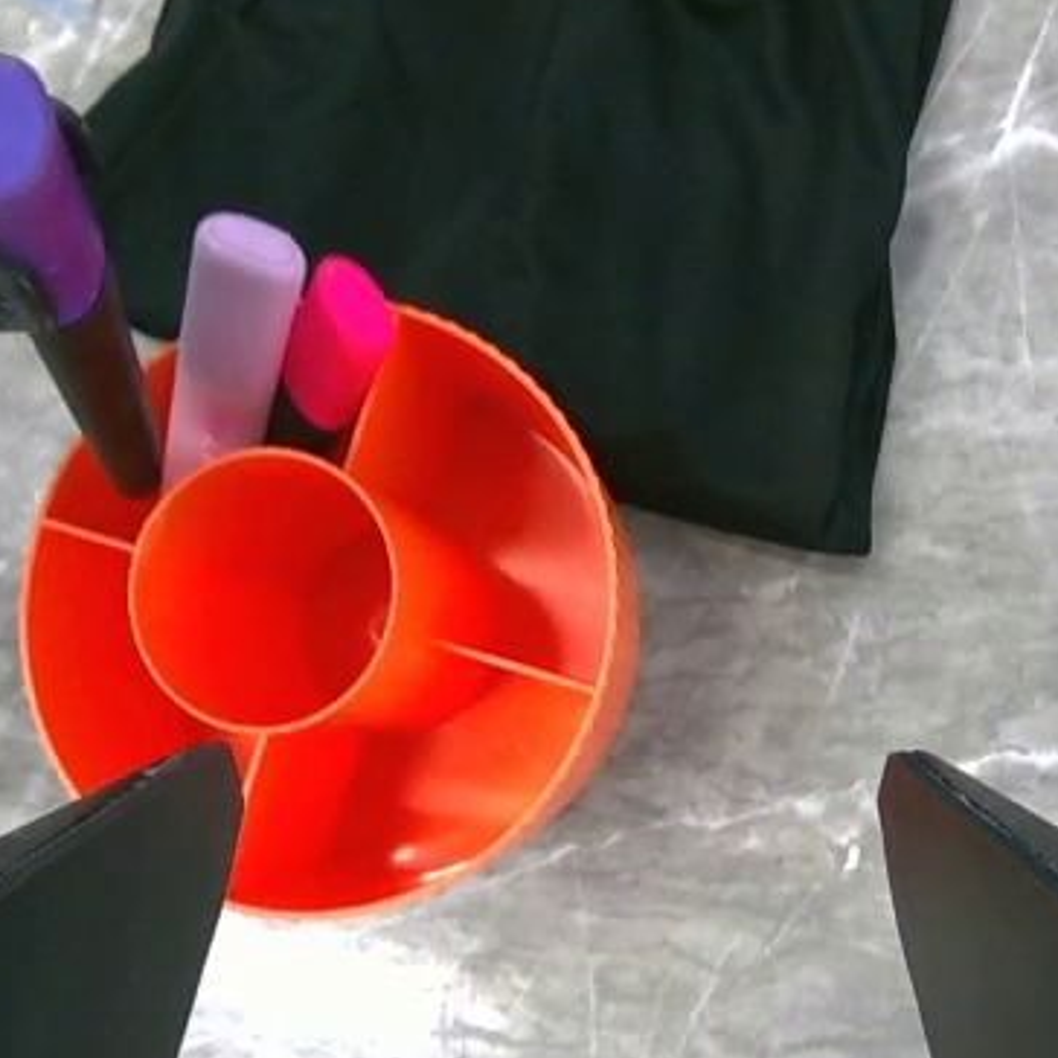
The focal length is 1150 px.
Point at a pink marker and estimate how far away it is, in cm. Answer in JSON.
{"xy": [341, 341], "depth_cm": 25.7}
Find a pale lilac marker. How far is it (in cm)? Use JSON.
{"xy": [242, 292], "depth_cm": 24.5}
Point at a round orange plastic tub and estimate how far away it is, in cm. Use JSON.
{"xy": [405, 623], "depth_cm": 24.6}
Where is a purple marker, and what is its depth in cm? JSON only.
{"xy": [4, 146], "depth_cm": 16.6}
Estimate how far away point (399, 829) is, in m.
0.339
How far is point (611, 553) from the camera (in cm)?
26.3
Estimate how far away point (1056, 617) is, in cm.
33.9
